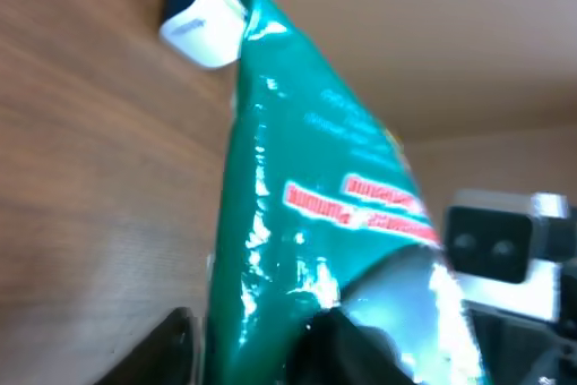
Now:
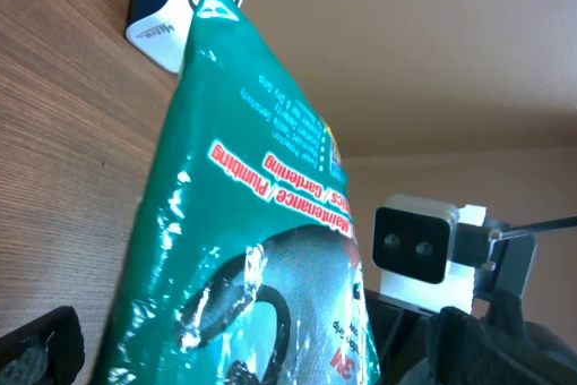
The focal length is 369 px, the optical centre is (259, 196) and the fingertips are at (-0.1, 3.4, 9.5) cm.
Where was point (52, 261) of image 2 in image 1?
[103, 257]
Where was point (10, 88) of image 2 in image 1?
[57, 93]
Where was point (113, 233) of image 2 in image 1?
[159, 229]
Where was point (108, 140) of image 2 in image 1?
[148, 140]
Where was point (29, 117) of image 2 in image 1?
[76, 119]
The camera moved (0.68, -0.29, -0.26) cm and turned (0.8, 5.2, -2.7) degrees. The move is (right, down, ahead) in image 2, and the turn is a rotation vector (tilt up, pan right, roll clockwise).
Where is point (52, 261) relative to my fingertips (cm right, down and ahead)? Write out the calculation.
In image 1: (103, 257)
Lens distortion: small
Corrected for the turn = (103, 257) rotated by (-0.8, -5.2, 2.7) degrees = (58, 257)
Shift in x = 58 − 52 = 6 px, too small to triangulate
Depth by eye ≈ 26.0 cm
Right of the camera ≈ -14.8 cm
Down from the camera ≈ 4.6 cm
Offset = (right, down, depth) − fingertips = (-14.8, 4.6, 26.0) − (-0.1, 3.4, 9.5) = (-14.7, 1.2, 16.5) cm
Would the fingertips close on that exact spot? no
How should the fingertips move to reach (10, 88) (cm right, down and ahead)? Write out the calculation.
In image 1: (57, 93)
Lens distortion: small
Corrected for the turn = (57, 93) rotated by (-0.8, -5.2, 2.7) degrees = (17, 82)
Shift in x = 17 − 10 = 7 px, too small to triangulate
Depth by eye ≈ 23.6 cm
Right of the camera ≈ -16.2 cm
Down from the camera ≈ -7.0 cm
Offset = (right, down, depth) − fingertips = (-16.2, -7.0, 23.6) − (-0.1, 3.4, 9.5) = (-16.1, -10.4, 14.1) cm
Would the fingertips close on that exact spot? no
